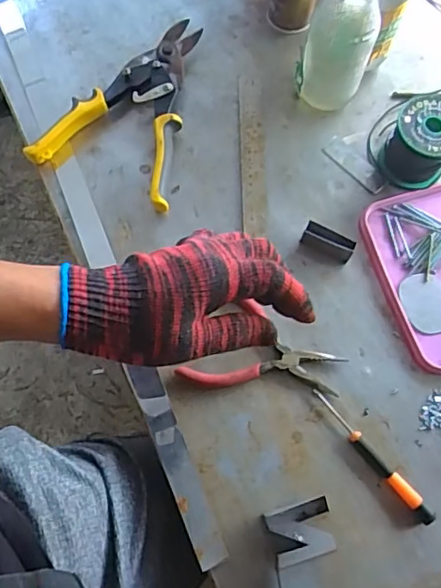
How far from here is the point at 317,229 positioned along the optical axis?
21.16 inches

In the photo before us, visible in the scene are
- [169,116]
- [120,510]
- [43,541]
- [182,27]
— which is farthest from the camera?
[182,27]

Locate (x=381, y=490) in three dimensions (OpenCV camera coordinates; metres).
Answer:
(0.143, 0.175, 0.483)

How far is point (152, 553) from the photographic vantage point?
497 millimetres

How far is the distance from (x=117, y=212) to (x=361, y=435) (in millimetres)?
328

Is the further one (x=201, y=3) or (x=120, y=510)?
(x=201, y=3)

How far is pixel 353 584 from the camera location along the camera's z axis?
45.6cm

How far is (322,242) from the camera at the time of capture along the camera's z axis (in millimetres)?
552

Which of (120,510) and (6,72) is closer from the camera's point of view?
(120,510)

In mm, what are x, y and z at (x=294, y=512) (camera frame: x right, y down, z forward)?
(64, 188, 467)

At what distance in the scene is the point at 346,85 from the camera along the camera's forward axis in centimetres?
58.1

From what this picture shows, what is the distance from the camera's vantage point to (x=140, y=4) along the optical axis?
660mm

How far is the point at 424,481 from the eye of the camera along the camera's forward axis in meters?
0.485

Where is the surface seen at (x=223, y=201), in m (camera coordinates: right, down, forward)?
(0.003, -0.098, 0.579)

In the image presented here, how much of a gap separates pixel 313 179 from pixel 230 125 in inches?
4.36

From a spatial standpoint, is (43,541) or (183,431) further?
(183,431)

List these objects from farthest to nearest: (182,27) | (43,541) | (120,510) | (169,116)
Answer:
(182,27) > (169,116) > (120,510) > (43,541)

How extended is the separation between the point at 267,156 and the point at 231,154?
39 millimetres

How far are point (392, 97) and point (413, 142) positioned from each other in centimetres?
12.1

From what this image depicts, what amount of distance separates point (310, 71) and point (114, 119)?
0.723 feet

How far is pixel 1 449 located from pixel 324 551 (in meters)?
0.283

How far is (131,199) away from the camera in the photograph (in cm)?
57.8

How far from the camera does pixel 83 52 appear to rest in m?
0.630
